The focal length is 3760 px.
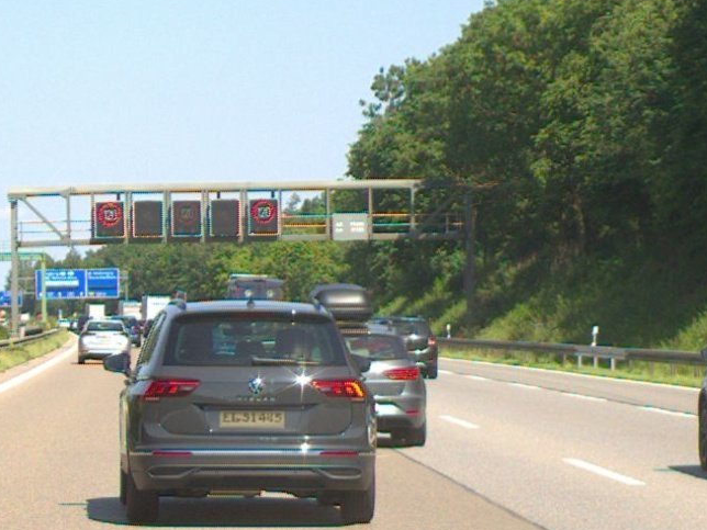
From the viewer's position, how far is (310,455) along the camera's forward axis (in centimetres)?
2499

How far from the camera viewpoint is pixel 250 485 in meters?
25.2

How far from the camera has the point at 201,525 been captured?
86.2 feet

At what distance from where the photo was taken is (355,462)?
82.2ft

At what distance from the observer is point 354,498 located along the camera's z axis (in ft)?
84.5
